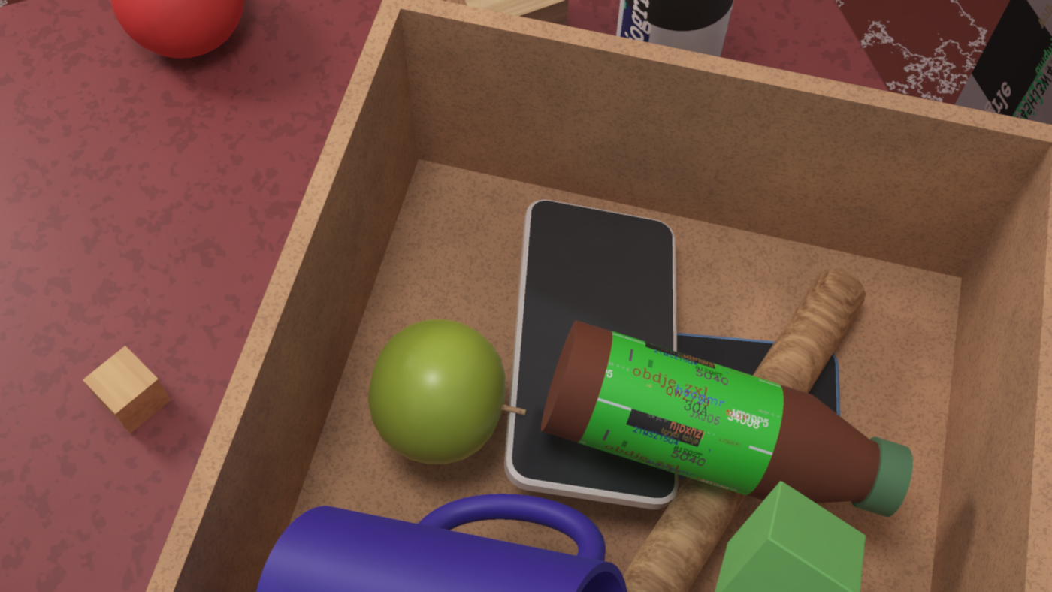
Q1. How far is the cube at [127, 389] from me, looking through this camera?
A1. about 0.555 meters

Q2. which is nearer, the bottle at [716, 424] or the spot at pixel [602, 108]
A2. the bottle at [716, 424]

Q3. Report the depth value at the spot at pixel [430, 536].
A3. about 0.416 meters

Q4. What distance separates the mug at [438, 554] from the camera?
A4. about 0.404 meters

Q5. Which lies at a shorter distance from the camera: the spot at pixel [686, 563] or the phone at [602, 291]?
A5. the spot at pixel [686, 563]

